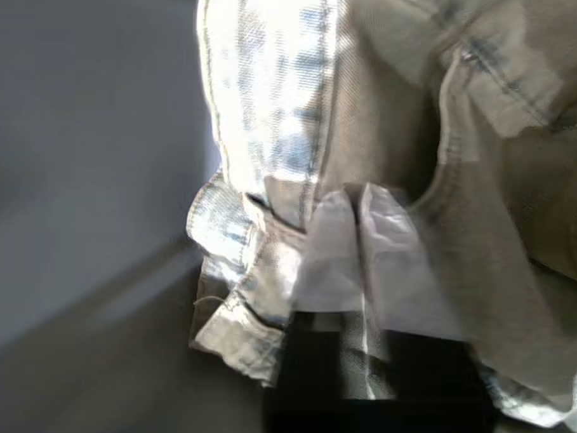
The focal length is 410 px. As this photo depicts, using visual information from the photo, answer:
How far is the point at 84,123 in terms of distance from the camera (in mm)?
193

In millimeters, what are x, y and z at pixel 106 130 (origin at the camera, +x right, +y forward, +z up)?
(-87, 201, 41)

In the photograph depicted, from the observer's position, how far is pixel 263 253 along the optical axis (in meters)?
0.231

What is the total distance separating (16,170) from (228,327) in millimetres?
137

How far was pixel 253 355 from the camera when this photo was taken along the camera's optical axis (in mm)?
248

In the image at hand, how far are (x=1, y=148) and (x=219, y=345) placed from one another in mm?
156

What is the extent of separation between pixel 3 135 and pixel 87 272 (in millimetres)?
72

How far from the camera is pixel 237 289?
0.796ft

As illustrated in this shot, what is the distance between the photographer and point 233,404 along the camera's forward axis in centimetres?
26.0

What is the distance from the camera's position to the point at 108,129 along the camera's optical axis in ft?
0.665

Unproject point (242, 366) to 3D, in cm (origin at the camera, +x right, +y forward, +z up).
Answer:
(-2.8, 25.5, -9.2)

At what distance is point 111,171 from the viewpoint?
0.208m

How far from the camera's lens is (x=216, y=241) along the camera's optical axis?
23.8 centimetres

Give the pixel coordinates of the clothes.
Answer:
(516, 211)
